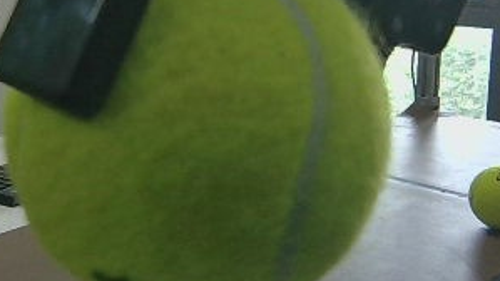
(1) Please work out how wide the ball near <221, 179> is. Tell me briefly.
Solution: Approximately 72 mm.
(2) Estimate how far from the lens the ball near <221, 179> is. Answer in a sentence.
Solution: I'd say 135 mm.
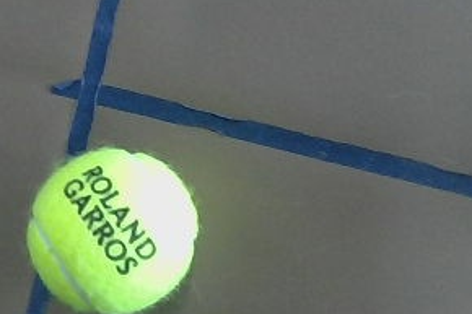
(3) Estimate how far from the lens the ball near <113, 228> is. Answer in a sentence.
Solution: I'd say 296 mm.
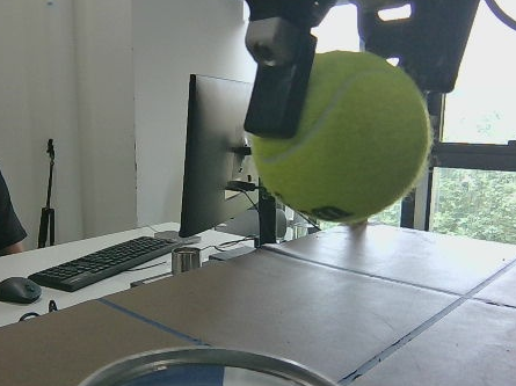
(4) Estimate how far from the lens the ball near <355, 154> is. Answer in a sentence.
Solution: I'd say 207 mm.
